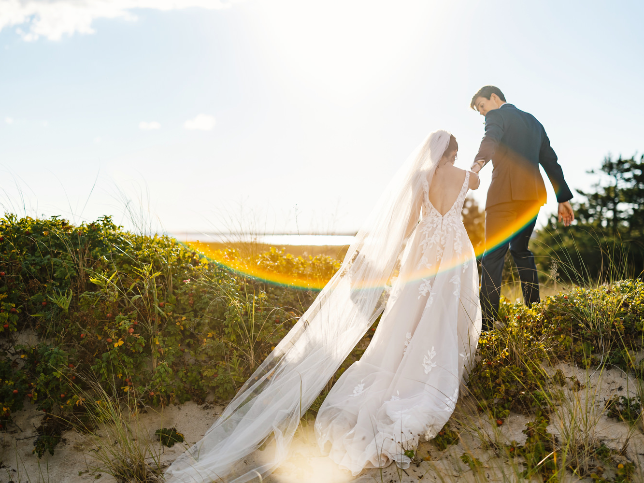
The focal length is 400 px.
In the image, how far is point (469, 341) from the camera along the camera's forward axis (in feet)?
11.7

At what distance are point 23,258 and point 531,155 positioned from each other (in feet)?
18.6

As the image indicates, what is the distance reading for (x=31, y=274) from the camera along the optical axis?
4.03m

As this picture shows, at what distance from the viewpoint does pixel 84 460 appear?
123 inches

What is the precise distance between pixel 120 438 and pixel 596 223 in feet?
63.4

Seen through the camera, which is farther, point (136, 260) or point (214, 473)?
point (136, 260)

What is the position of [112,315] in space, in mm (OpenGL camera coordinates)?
(-2029, -719, -3843)

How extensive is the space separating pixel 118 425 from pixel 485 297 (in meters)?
3.64

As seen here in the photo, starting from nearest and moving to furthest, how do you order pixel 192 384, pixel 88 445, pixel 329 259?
1. pixel 88 445
2. pixel 192 384
3. pixel 329 259

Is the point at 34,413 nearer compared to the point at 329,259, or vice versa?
the point at 34,413

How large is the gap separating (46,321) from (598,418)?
4.69m

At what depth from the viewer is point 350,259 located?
3796 millimetres

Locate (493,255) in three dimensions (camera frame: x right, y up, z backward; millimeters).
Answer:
(1906, -161, -4479)

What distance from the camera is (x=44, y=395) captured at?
3436mm

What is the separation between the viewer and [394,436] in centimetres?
288

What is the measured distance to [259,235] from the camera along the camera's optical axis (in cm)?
561

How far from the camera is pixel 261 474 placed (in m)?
2.83

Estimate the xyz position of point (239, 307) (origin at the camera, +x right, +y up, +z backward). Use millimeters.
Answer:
(-840, -677, -4053)

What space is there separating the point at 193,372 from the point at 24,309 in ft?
6.03

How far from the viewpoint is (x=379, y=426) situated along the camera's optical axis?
299cm

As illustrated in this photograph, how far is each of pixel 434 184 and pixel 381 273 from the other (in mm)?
993

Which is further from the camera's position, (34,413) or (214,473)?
(34,413)

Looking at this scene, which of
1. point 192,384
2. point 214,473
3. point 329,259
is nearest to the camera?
point 214,473
